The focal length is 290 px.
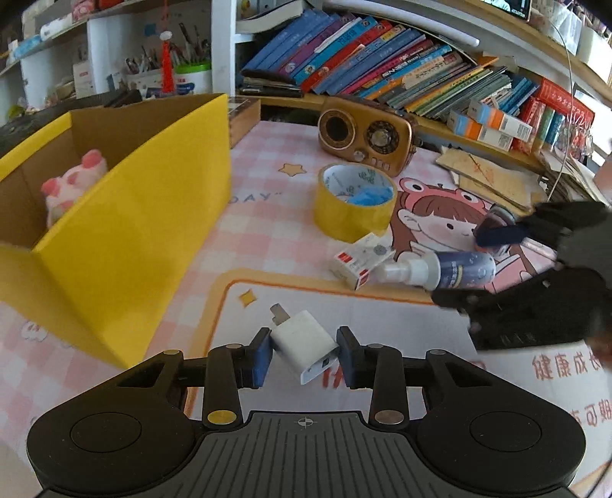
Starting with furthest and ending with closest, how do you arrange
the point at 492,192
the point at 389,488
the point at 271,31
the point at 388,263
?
the point at 271,31 > the point at 492,192 > the point at 388,263 > the point at 389,488

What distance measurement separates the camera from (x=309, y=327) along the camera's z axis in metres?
0.14

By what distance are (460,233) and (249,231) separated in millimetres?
239

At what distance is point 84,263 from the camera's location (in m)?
0.10

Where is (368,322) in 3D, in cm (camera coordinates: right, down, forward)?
(4.6, 4.4, 21.0)

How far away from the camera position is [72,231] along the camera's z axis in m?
0.09

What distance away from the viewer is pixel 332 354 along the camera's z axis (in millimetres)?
135

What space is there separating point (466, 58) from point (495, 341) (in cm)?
57.3

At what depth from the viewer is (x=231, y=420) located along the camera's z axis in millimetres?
59

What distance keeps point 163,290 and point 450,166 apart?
45.1 centimetres

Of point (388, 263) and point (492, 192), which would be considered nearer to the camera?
point (388, 263)

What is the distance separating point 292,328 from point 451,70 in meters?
0.60

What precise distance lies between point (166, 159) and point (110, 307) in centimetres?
9.8

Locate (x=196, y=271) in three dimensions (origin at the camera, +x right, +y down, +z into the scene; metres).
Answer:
(-0.093, 0.006, 0.227)

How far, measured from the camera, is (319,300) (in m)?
0.22

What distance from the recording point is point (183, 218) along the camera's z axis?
203 millimetres

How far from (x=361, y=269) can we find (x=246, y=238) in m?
0.11

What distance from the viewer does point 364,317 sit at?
0.698ft

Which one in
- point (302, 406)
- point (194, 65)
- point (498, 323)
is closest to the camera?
point (498, 323)

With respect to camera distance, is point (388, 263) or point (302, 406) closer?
point (302, 406)

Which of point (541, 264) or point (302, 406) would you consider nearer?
point (302, 406)

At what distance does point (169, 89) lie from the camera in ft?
1.52

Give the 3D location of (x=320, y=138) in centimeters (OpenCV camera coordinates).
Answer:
(1.9, -18.4, 39.1)
